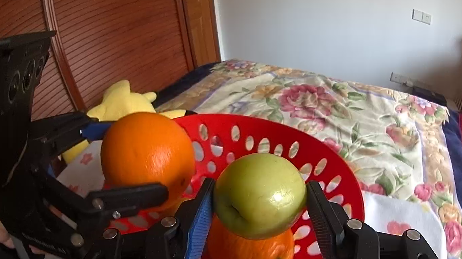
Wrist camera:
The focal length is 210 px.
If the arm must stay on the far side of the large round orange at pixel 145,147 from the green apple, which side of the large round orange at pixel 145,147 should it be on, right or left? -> left
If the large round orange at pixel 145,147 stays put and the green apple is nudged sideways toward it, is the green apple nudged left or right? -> left
